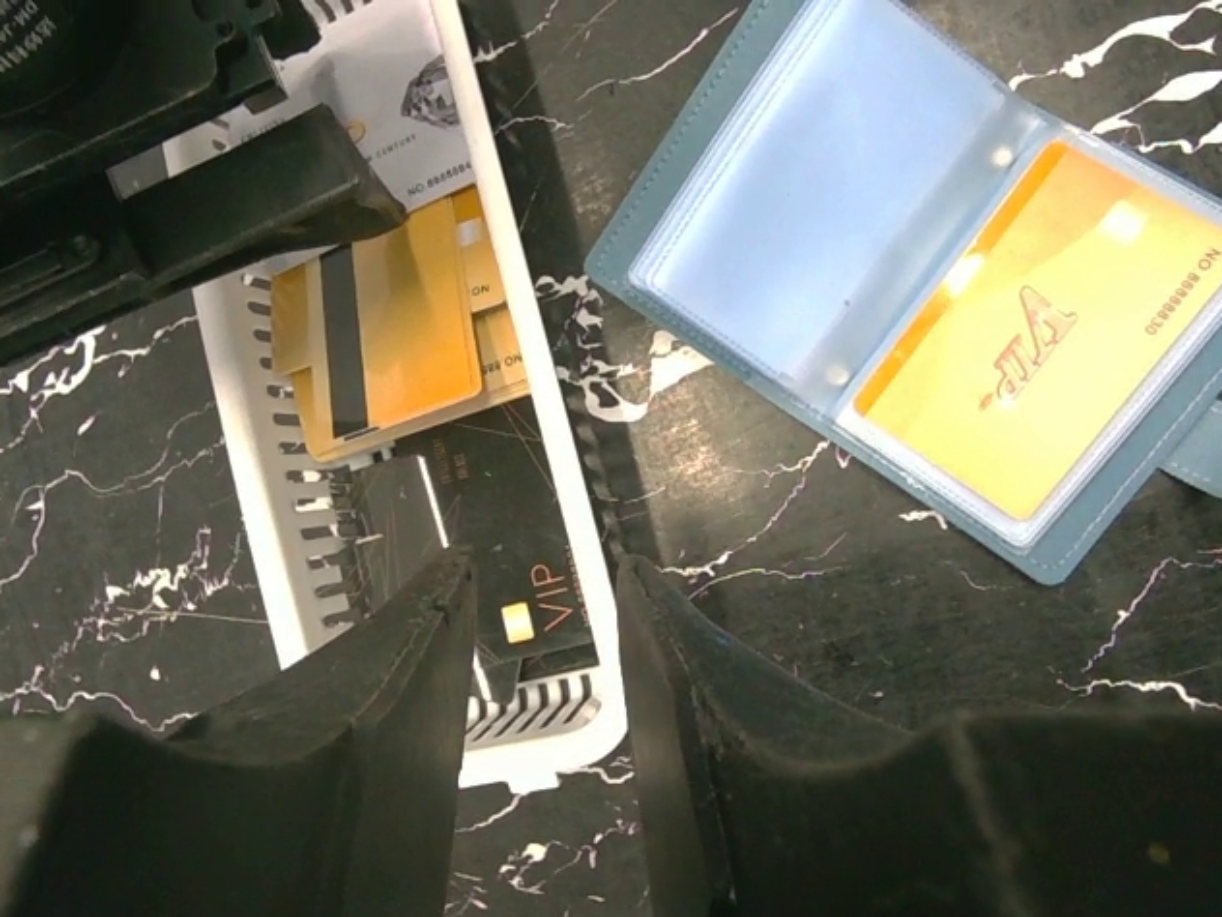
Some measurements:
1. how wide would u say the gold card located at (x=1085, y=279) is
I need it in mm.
55 millimetres
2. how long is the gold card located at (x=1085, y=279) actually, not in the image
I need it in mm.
86 millimetres
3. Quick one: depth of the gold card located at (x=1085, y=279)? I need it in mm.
212 millimetres
